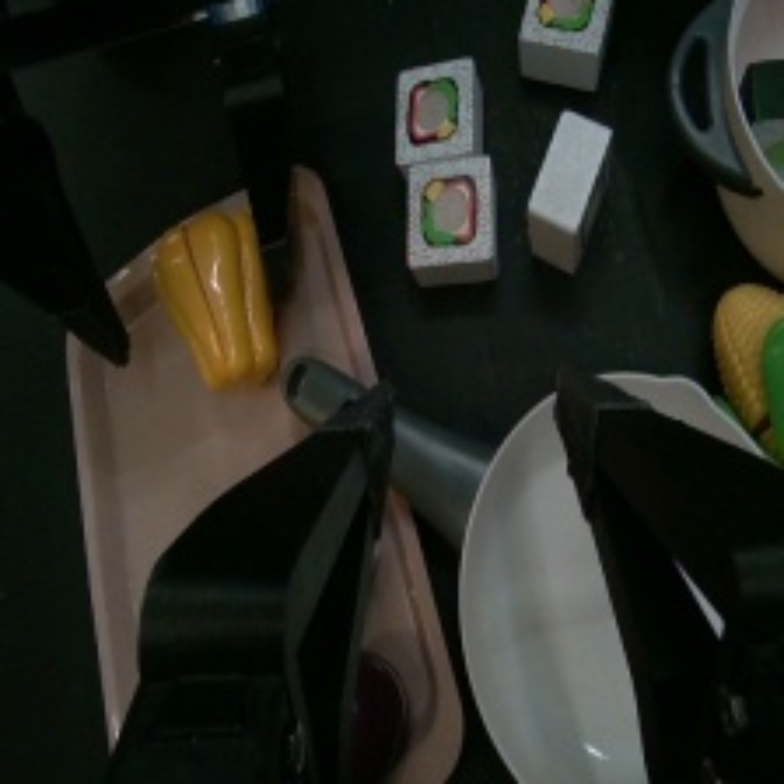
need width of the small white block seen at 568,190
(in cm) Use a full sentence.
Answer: From the image, the width of the small white block seen at 568,190 is estimated at 2.4 centimetres.
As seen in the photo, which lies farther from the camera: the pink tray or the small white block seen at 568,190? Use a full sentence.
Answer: Of the pink tray and the small white block seen at 568,190, the more distant from the viewpoint is the pink tray.
